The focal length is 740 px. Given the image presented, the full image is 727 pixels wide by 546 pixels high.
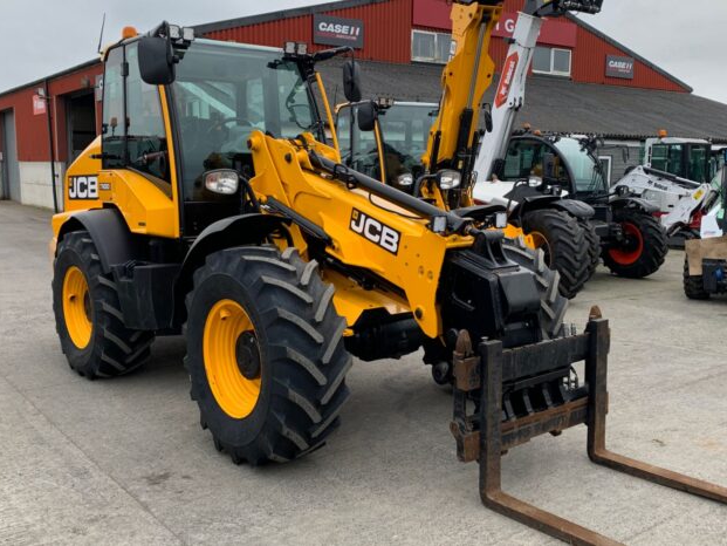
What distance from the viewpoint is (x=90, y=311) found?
246 inches

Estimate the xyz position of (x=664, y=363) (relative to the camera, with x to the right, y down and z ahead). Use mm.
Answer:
(2762, 833, 6710)

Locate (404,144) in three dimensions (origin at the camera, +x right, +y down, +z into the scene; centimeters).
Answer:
(55, -171, 986)

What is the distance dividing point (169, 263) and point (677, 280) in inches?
361

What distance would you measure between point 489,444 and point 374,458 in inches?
41.0

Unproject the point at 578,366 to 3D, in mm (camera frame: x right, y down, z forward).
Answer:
(1923, 831, 6551)

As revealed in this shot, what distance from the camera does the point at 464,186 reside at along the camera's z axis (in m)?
7.52

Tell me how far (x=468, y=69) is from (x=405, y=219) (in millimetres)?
2990

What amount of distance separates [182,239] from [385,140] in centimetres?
492

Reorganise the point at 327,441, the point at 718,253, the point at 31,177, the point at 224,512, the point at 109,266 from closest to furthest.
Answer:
the point at 224,512 → the point at 327,441 → the point at 109,266 → the point at 718,253 → the point at 31,177

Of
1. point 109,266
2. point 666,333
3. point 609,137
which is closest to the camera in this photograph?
point 109,266

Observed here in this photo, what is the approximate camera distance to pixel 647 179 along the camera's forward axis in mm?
15722

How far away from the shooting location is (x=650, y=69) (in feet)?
104

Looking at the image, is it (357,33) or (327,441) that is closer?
(327,441)

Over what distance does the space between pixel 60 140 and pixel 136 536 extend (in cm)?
2560

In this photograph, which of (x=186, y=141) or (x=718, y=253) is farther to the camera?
(x=718, y=253)

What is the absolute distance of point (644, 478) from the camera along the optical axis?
4.17 meters

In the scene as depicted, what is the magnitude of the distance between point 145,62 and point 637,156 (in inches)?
894

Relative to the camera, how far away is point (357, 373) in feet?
20.9

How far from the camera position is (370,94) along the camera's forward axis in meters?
20.0

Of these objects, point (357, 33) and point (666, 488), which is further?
point (357, 33)

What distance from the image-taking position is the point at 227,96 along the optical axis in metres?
5.62

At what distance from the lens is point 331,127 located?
5.98 meters
